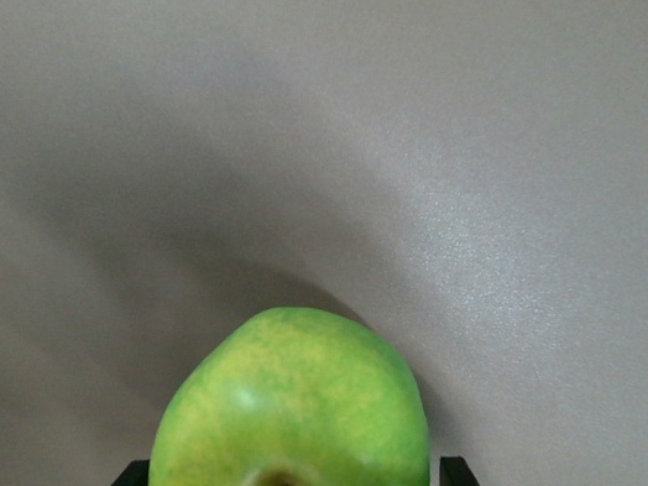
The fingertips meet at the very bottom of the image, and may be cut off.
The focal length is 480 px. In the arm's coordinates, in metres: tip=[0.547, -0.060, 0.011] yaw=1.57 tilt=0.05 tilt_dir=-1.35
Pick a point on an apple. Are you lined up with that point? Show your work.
Apple: pixel (292, 403)
Going straight down, the gripper lands at: (299, 466)
Offset right in the image: about 0.003 m
Offset up in the image: about 0.038 m
Image right, in the arm's axes = (cos(yaw), sin(yaw)) = (cos(1.57), sin(1.57)) = (0.001, 1.000)
Image up, in the arm's axes = (-sin(yaw), cos(yaw)) = (-1.000, 0.001)
Move = offset right * image right + offset up * image up = 0.003 * (0.001, 1.000) + 0.038 * (-1.000, 0.001) = (-0.038, 0.003) m
Target = tip + move = (0.547, -0.060) + (-0.038, 0.003) = (0.509, -0.057) m
Length of the move = sqrt((-0.038)^2 + 0.003^2) = 0.038 m
Lined up (within 0.02 m)? 0.038 >= 0.02, so no
